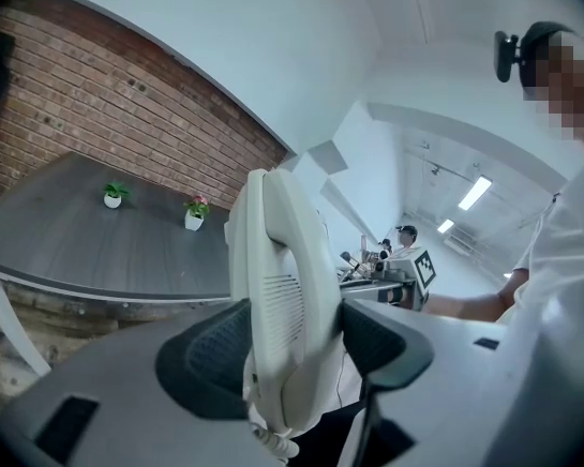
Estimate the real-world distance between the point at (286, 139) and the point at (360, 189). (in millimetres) 1416 millimetres
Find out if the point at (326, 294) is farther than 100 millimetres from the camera no
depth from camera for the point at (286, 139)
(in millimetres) 1038 millimetres
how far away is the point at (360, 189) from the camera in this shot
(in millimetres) 2057 millimetres
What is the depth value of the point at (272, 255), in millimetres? 99 millimetres
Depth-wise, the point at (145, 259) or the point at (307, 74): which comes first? the point at (145, 259)
